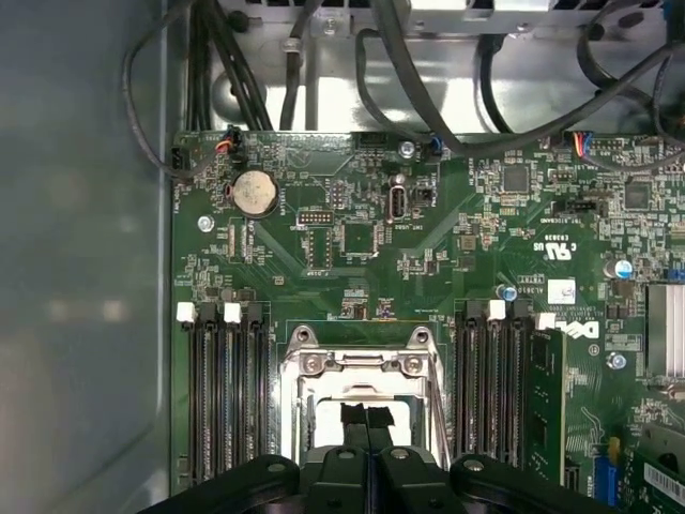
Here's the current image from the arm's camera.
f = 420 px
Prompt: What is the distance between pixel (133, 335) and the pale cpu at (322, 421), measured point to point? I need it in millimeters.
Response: 90 millimeters.

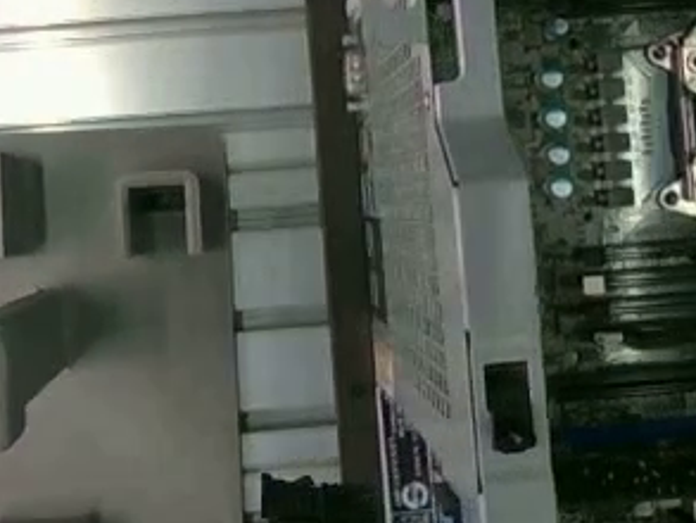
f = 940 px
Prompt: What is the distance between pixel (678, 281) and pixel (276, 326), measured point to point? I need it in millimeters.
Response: 155 millimeters.

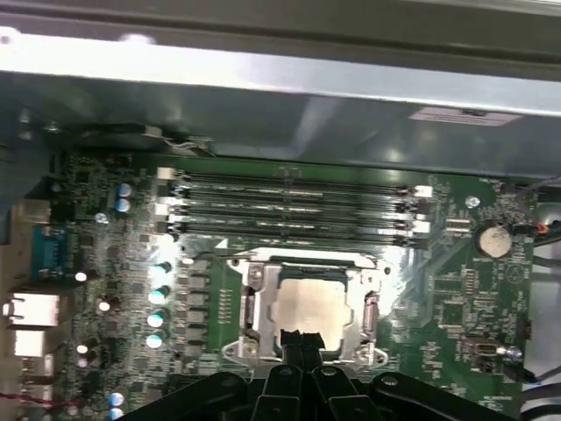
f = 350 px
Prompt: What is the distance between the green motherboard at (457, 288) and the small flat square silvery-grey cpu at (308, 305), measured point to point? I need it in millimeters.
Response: 98 millimeters.

